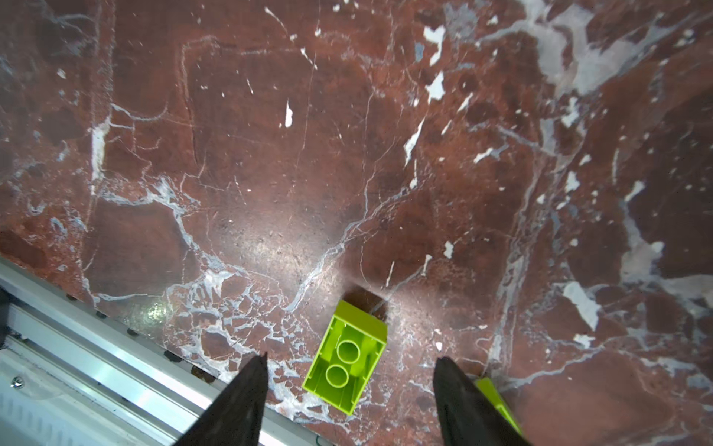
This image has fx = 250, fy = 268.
how far away is the surface at x=307, y=216 from the camera in this shot
In centimetres, please. -> Around 15.5 cm.
How far away from the viewer does the aluminium rail at x=96, y=348 sit (centimetres)? -> Around 20.2 cm.
does the surface at x=143, y=274 sit further than 36 cm away from the lens
(Y/N) -> N.
